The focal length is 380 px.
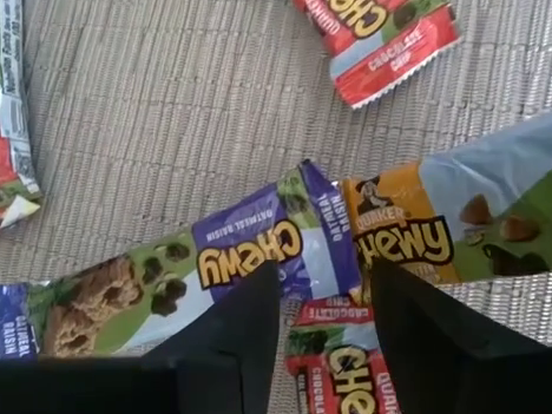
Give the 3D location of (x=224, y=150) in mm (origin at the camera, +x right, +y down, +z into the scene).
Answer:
(-19, -21, 145)

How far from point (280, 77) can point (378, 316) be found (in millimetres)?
92

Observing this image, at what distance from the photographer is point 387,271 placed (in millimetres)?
93

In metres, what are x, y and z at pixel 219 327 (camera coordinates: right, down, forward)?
(-0.010, 0.021, 0.068)

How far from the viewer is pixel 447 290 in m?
0.12

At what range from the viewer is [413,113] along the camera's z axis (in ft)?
0.41

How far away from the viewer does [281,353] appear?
5.04 inches

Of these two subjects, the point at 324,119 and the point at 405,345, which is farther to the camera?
the point at 324,119

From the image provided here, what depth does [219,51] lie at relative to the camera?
151 mm

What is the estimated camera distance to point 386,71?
12.3cm

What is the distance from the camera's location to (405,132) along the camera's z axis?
125mm

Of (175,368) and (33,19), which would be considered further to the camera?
(33,19)

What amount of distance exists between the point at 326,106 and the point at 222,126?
0.04 metres

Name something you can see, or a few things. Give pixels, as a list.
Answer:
- red bar [336, 367]

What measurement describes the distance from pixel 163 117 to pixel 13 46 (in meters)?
0.08

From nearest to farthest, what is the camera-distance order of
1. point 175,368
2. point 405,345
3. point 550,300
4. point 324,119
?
1. point 175,368
2. point 405,345
3. point 550,300
4. point 324,119

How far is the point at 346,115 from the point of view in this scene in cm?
13.2
